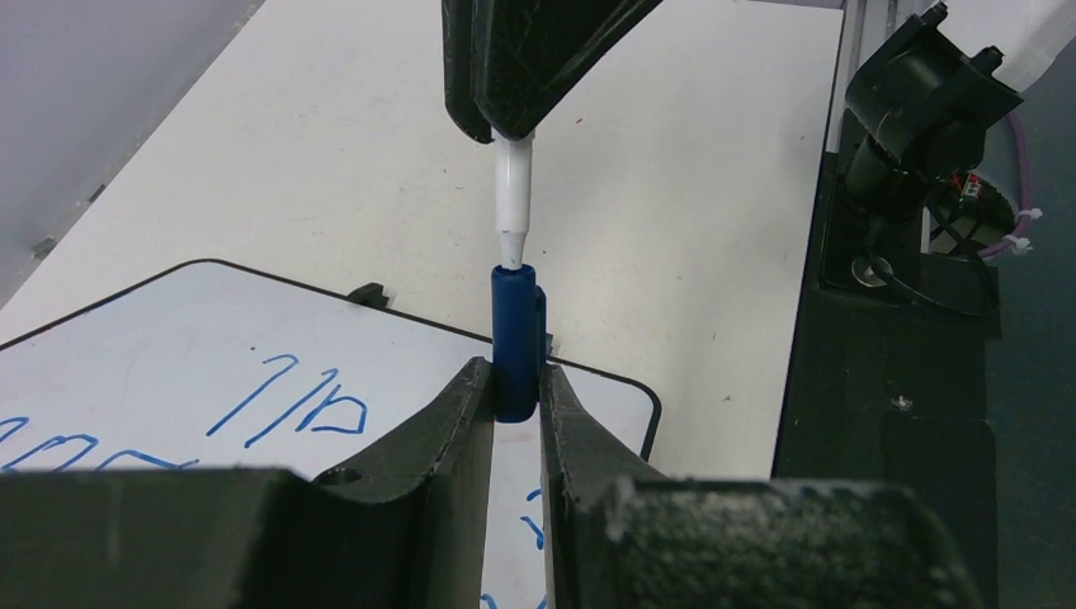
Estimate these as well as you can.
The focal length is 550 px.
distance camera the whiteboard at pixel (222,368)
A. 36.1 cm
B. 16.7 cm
A
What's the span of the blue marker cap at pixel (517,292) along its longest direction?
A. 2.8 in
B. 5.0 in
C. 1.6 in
C
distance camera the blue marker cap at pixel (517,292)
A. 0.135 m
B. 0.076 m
A
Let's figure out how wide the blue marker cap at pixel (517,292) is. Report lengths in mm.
14 mm.
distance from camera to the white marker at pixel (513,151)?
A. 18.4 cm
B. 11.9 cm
B
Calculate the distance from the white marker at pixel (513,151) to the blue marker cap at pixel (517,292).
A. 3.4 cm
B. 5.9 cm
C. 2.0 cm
A
